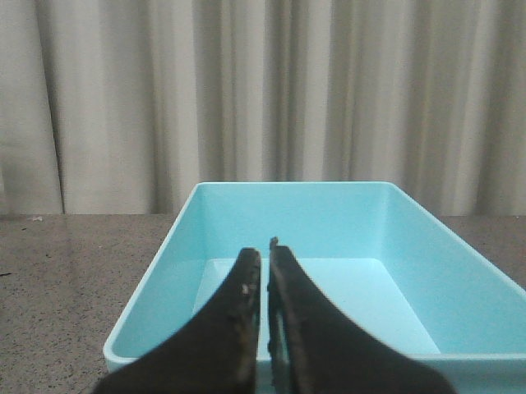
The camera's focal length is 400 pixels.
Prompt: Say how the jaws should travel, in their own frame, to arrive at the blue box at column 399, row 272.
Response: right: 15.1 centimetres; down: 17.7 centimetres; forward: 28.0 centimetres

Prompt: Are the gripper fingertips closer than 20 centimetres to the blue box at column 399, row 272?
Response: no

